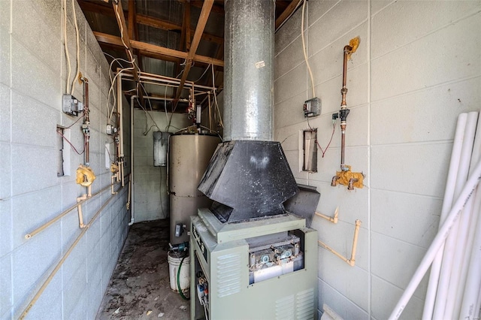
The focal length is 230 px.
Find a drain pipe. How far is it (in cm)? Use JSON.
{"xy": [131, 160], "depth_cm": 395.9}
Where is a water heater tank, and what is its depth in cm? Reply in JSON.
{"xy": [187, 179], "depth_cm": 263.0}
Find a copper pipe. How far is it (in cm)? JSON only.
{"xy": [343, 108], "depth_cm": 154.8}
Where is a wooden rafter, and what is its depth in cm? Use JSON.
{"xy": [156, 49], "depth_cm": 218.3}
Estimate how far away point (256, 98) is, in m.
1.702
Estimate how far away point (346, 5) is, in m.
1.577
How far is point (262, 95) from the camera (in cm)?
171.8
